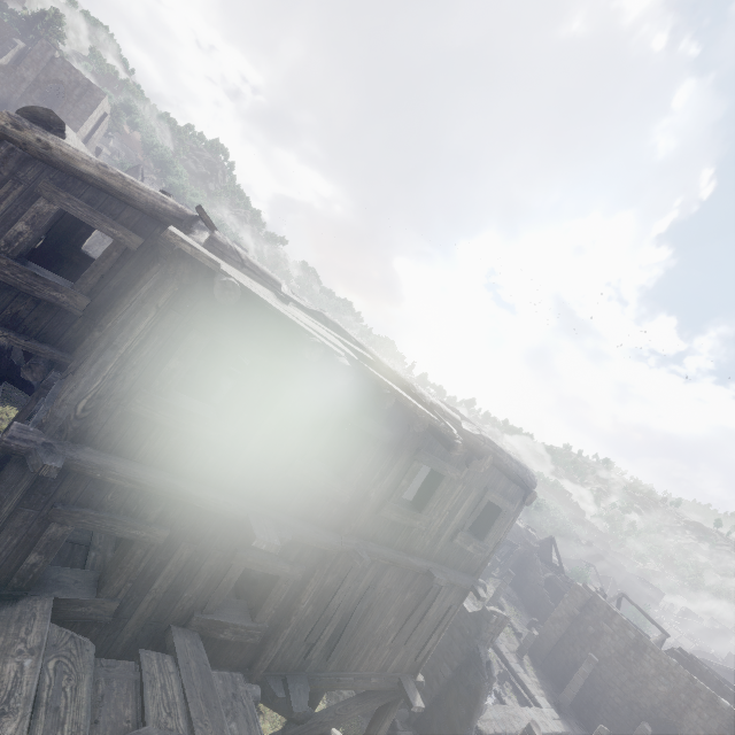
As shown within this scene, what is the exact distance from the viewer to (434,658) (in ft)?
45.5

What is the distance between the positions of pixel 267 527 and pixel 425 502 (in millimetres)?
3344

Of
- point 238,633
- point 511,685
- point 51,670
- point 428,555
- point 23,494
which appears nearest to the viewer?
point 51,670

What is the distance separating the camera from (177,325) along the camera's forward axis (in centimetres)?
441

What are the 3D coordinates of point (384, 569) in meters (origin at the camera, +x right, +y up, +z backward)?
(0.33, -3.99, -7.27)

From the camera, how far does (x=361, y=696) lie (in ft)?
27.6

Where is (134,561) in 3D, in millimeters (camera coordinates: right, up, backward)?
(-3073, -2557, -4855)

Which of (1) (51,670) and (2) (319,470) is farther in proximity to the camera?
(2) (319,470)

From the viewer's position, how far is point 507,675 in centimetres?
2345

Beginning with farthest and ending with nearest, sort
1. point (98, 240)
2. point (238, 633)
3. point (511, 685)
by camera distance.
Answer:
point (511, 685) → point (98, 240) → point (238, 633)

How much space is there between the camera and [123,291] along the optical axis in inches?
234

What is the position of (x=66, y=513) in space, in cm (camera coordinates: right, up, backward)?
(-349, -169, -425)

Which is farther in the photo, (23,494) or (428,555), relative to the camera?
(428,555)

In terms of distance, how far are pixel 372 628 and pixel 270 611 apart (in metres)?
2.62

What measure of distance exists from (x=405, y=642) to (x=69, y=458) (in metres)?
8.00

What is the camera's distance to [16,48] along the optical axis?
4062cm

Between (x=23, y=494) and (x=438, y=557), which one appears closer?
(x=23, y=494)

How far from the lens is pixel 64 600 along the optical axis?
4.54 metres

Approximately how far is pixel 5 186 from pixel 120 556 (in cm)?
522

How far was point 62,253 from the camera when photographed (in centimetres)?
877

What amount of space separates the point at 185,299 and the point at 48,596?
3.93 meters

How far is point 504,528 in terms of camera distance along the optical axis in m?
8.95

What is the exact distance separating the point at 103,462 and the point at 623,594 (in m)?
55.6
